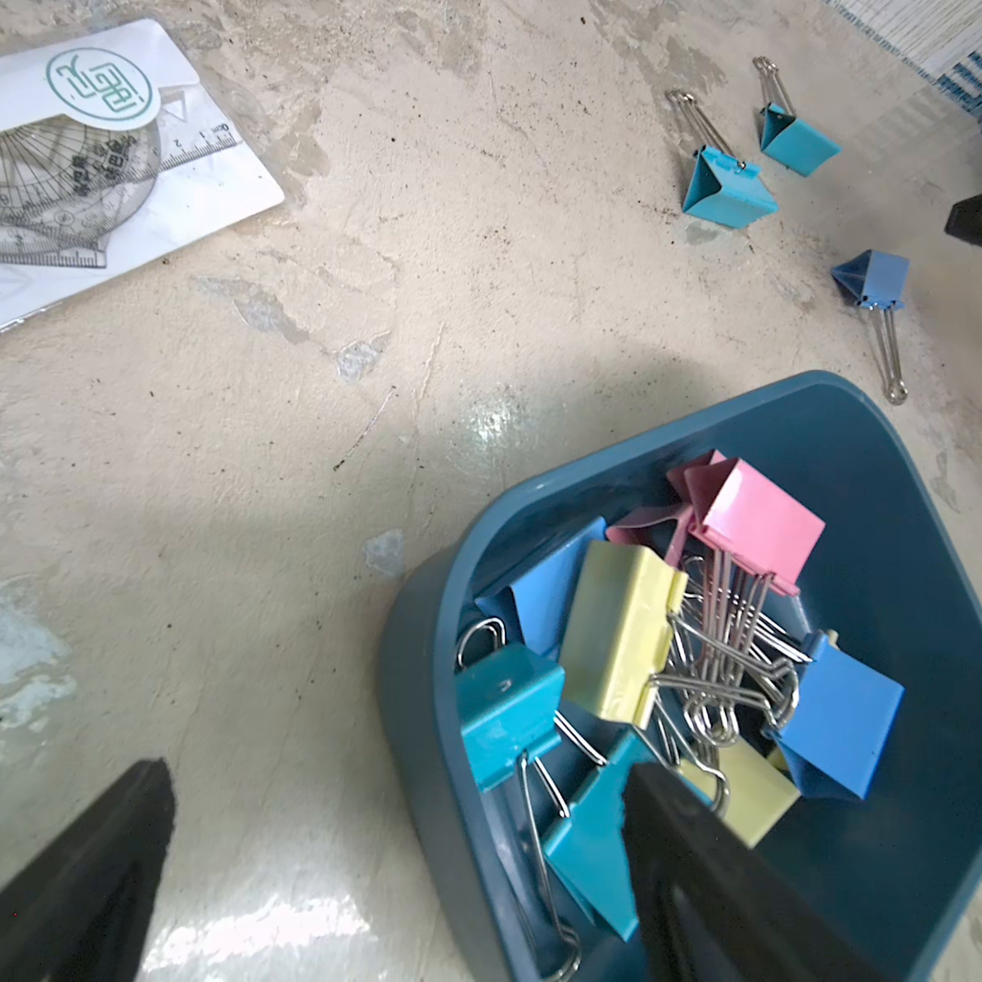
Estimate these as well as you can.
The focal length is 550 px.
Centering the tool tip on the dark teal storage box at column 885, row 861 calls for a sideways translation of 161 mm right.
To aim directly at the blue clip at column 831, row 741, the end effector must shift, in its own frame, down.
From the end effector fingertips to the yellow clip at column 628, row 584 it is 108 mm.
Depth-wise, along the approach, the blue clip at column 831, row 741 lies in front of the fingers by 78 mm.
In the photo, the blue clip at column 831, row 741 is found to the right of the gripper.
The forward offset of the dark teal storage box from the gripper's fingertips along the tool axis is 49 mm.
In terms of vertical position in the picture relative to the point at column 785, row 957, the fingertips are further up.
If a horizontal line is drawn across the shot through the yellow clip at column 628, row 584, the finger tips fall below it.
